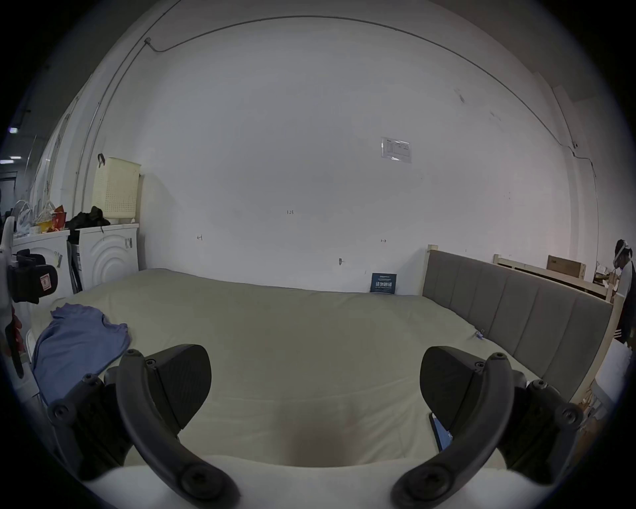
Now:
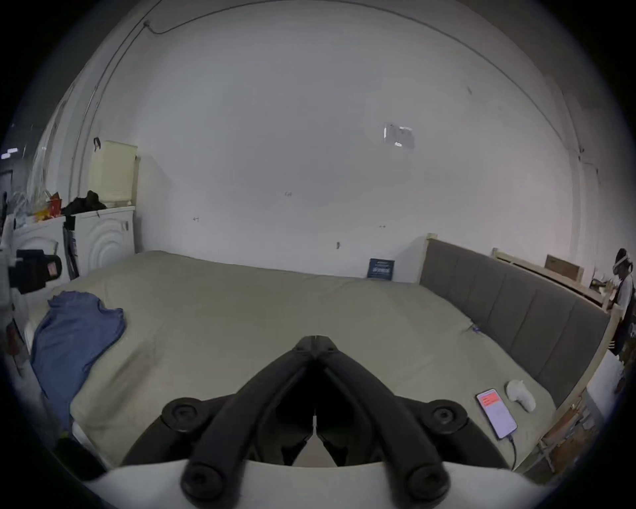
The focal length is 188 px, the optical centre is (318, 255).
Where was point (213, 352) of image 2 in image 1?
[219, 367]
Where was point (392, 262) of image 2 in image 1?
[394, 276]
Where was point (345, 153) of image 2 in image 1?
[344, 170]
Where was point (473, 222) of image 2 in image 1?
[472, 231]
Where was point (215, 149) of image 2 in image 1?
[217, 169]
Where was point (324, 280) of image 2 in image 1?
[327, 296]
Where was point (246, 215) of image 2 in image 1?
[248, 233]
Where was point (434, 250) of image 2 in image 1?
[435, 261]
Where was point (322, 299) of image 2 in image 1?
[326, 315]
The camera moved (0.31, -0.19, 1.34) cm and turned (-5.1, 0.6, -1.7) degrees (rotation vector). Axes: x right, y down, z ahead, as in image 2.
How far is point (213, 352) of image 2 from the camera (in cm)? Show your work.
Same point in image 1: (219, 367)
Lens distortion: too large to triangulate
Estimated depth ≈ 40.0 cm
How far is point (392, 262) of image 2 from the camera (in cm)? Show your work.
Same point in image 1: (394, 276)
Lens distortion: small
With the camera's turn undone = (394, 276) rotated by (5.1, -0.6, 1.7) degrees = (391, 261)
Parallax in x = 391 - 392 = -1 px, too small to triangulate
Estimated depth ≈ 120.7 cm
